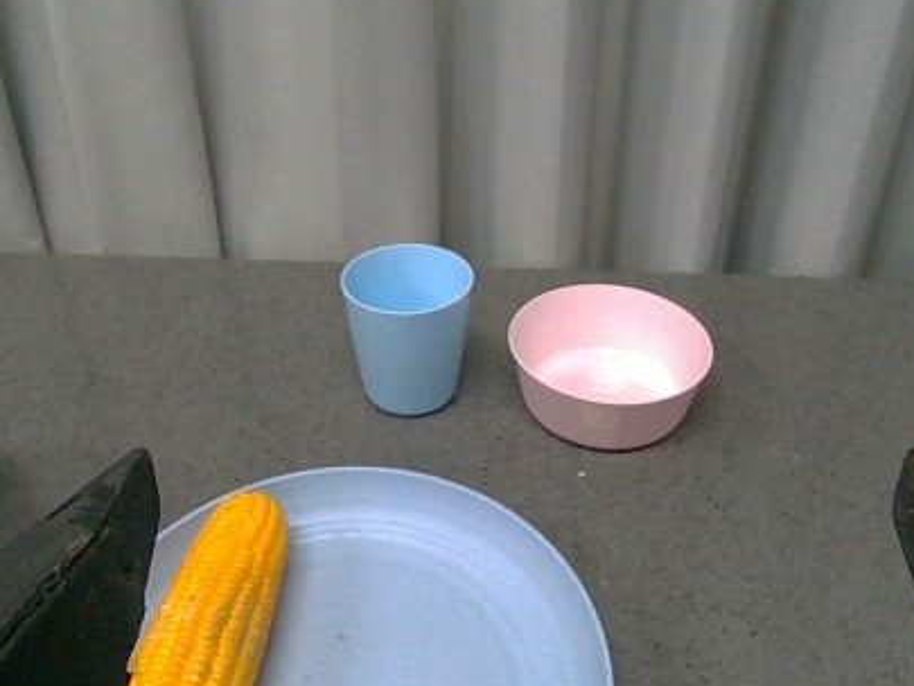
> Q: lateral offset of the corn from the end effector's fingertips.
10.0cm left
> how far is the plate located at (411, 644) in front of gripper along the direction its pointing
18.5cm
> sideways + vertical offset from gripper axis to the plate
1.9cm left and 27.2cm down
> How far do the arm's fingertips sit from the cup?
39.4cm
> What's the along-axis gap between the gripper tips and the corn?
15.1cm
